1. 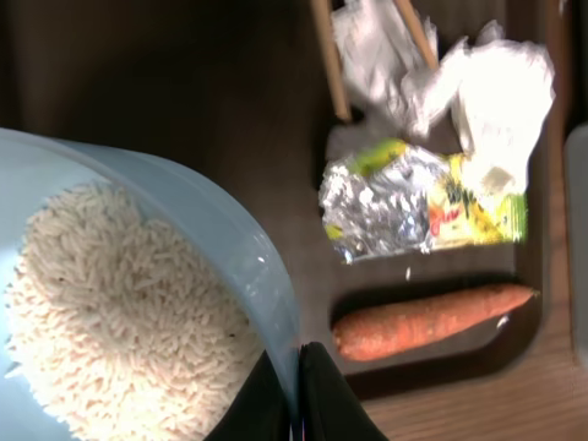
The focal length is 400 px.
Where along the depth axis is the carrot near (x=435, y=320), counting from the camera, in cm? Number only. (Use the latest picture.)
21.9
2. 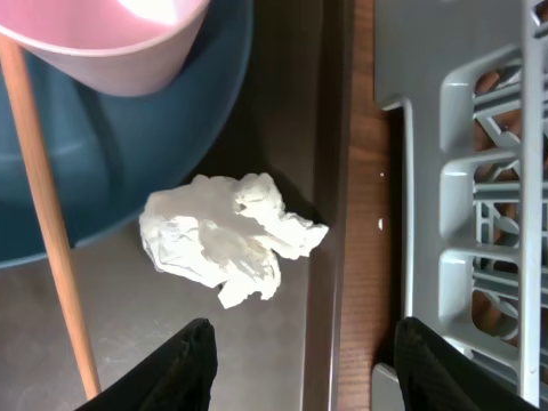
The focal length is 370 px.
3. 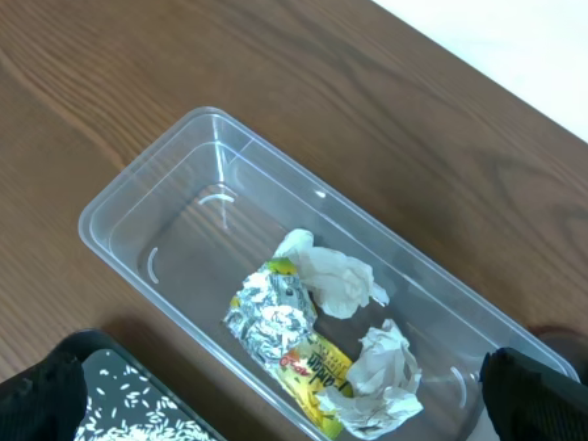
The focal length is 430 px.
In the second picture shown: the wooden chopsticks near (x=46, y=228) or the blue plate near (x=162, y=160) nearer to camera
wooden chopsticks
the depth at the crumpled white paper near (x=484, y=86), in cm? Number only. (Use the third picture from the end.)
21.2
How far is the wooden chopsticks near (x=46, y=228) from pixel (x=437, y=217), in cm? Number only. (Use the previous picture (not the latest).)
15.6
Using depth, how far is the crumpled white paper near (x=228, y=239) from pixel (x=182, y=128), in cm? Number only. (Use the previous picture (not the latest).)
5.5
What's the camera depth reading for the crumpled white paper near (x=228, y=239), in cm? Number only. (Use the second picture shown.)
15.7
